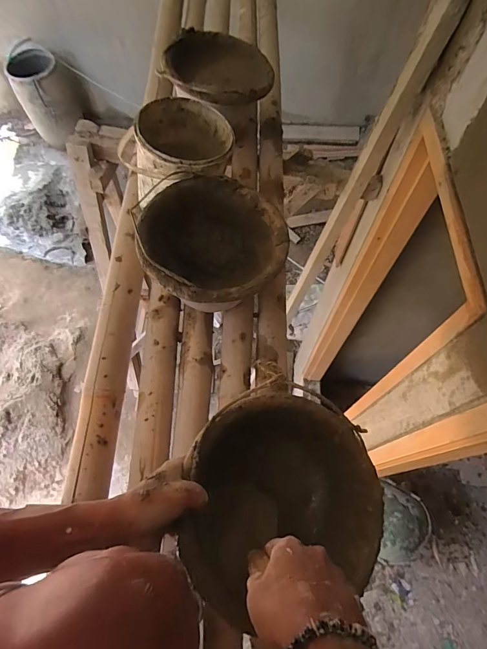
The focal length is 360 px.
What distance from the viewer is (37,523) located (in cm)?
36.0

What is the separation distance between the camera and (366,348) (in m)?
2.441

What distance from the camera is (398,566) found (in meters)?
2.308

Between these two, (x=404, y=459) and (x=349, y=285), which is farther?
(x=349, y=285)

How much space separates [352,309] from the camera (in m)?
1.493

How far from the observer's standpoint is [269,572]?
29.0cm

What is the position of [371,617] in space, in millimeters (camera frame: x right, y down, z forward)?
(778, 1777, 2201)

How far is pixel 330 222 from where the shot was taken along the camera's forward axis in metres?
1.175

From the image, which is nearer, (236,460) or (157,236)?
(236,460)

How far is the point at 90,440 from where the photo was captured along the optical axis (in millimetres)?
607

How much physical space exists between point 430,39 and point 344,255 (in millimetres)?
768

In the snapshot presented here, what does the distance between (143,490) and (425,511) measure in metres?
2.198

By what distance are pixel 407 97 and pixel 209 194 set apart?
0.534 metres

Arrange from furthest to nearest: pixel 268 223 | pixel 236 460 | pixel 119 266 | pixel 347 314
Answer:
pixel 347 314 → pixel 119 266 → pixel 268 223 → pixel 236 460

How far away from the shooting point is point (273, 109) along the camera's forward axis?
1094 millimetres

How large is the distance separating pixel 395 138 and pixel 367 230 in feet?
1.113

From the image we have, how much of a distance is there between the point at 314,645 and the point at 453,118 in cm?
87.5

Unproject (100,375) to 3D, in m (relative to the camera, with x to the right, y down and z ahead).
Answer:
(-0.261, 0.094, 0.661)

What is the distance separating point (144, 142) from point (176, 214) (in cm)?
13.6

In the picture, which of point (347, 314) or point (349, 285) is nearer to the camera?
point (349, 285)

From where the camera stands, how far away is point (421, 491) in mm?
2405

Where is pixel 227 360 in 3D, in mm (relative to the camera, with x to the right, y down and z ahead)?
(-33, 72, 718)

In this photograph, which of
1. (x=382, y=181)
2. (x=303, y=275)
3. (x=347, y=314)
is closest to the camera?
(x=382, y=181)
